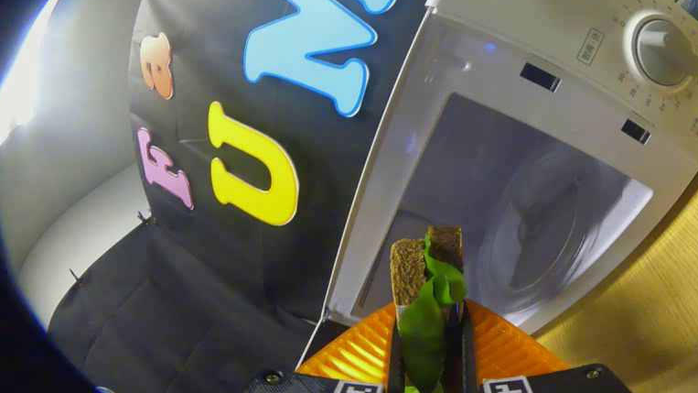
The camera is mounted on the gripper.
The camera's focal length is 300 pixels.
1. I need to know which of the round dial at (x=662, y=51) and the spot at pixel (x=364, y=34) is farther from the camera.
The spot at pixel (x=364, y=34).
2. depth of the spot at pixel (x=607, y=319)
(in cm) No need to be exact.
16 cm.
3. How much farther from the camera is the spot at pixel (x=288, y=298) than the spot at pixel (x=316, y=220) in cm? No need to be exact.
24 cm.
